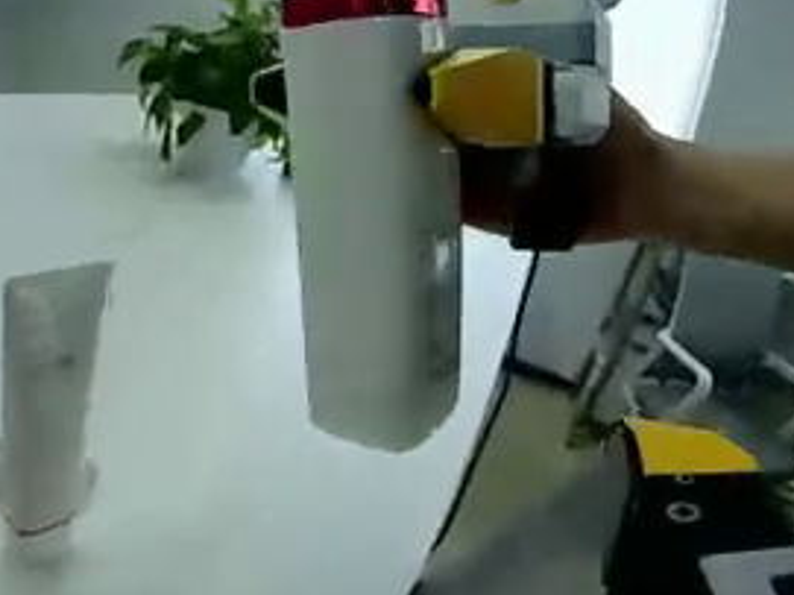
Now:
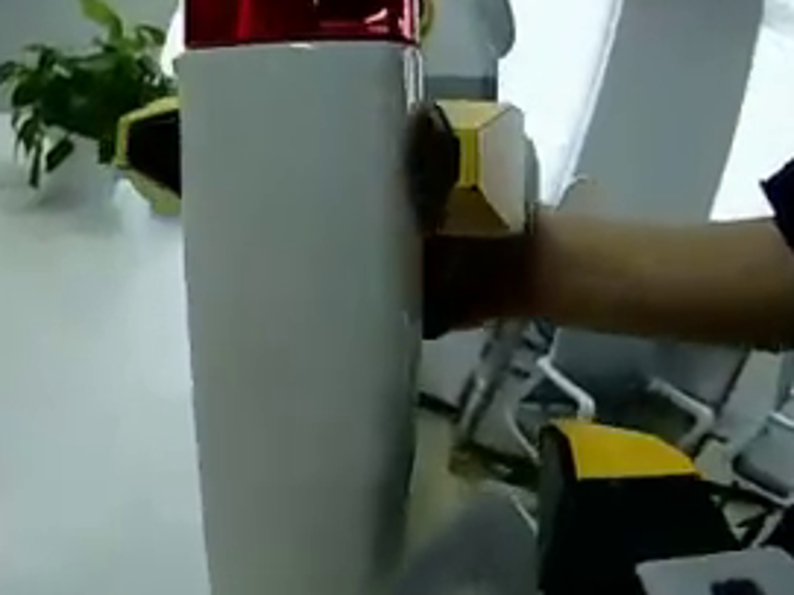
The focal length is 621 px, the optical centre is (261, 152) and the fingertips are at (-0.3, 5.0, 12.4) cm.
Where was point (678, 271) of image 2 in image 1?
[782, 200]
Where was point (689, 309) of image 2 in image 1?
out of view
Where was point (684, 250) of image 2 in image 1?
[788, 180]
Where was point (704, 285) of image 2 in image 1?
out of view
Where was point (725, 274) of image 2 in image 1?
out of view
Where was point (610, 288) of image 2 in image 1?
[720, 214]
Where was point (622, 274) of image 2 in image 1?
[731, 200]
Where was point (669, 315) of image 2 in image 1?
[775, 243]
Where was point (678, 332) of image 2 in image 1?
[784, 260]
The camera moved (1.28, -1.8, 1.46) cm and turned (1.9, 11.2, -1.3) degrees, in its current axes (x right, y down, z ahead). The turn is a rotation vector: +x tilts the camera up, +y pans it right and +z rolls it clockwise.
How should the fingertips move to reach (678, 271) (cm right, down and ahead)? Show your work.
In image 1: (782, 200)
Lens distortion: too large to triangulate
Depth by eye ≈ 23.7 cm
Right of the camera ≈ 19.4 cm
Down from the camera ≈ 5.5 cm
From the fingertips = (right, down, depth) - fingertips = (19.4, 5.5, 23.7) - (-0.3, 5.0, 12.4) = (19.7, 0.5, 11.3) cm
Between the fingers? no
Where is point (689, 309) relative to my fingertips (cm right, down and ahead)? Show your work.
In image 1: out of view, so can't triangulate
Depth by eye ≈ 23.4 cm
Right of the camera ≈ 20.1 cm
Down from the camera ≈ 7.4 cm
From the fingertips = (right, down, depth) - fingertips = (20.1, 7.4, 23.4) - (-0.3, 5.0, 12.4) = (20.4, 2.4, 11.0) cm
Between the fingers? no
